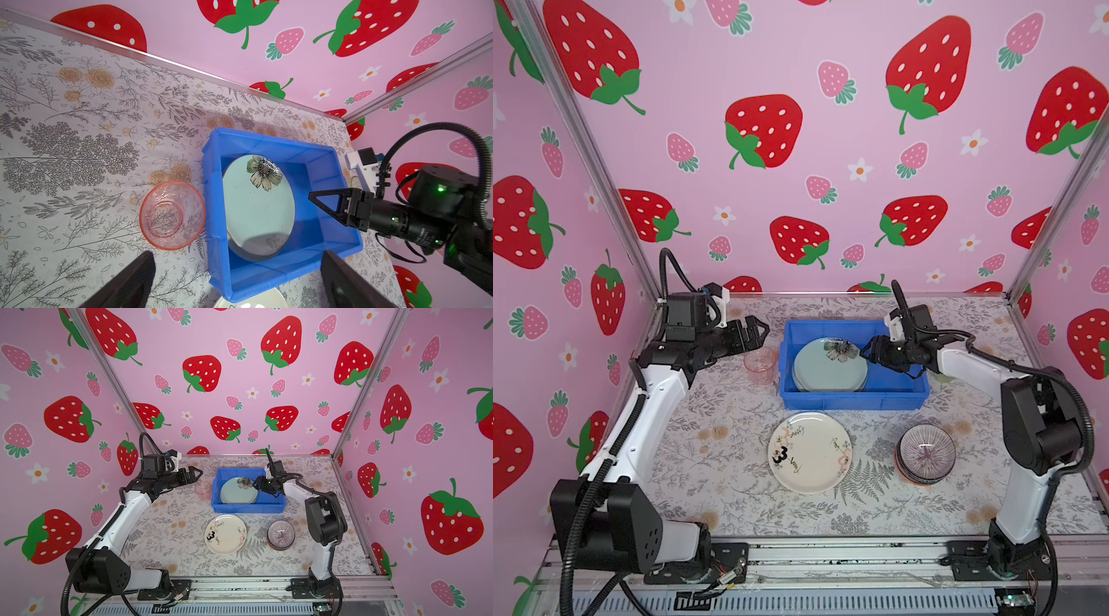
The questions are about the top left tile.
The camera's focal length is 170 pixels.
How far left/right must the TCP travel to sit in line with the pale green flowered plate at <258, 210>?
1. 4.5 cm right
2. 4.5 cm left
-> 1
In image terms, is the blue plastic bin at <212, 208> left of the end effector?
1. No
2. Yes
-> 2
how far left or right do the fingers have to go to be in line with the pink tumbler at <172, 214>
1. 11.8 cm left
2. 11.8 cm right
-> 1
How far forward of the tool tip is the pink tumbler at <172, 214>, along the tool axis?
1. 10.8 cm
2. 17.8 cm
-> 2
What distance along the pointing axis separates the jaws from the pale green flowered plate at <258, 210>?
1. 10.4 cm
2. 22.4 cm
3. 48.3 cm
-> 2
Teleop check — nudging the hand 8 cm forward, would it still be short of the blue plastic bin at <212, 208>?
1. No
2. Yes
-> 2
